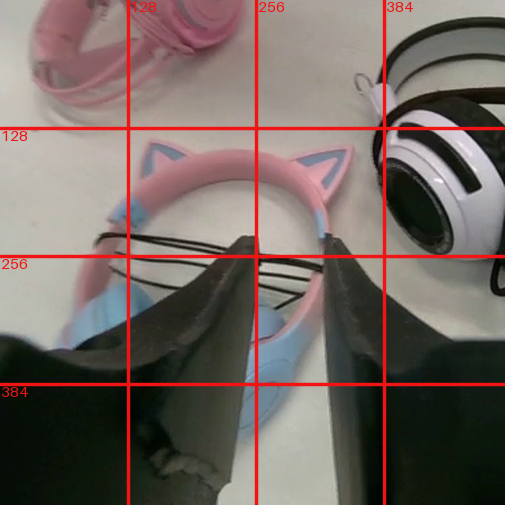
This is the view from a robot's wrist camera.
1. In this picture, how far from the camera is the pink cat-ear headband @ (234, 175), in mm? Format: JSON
{"estimate_mm": 408}
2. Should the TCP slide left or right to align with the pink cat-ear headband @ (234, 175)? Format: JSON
{"estimate": "left"}
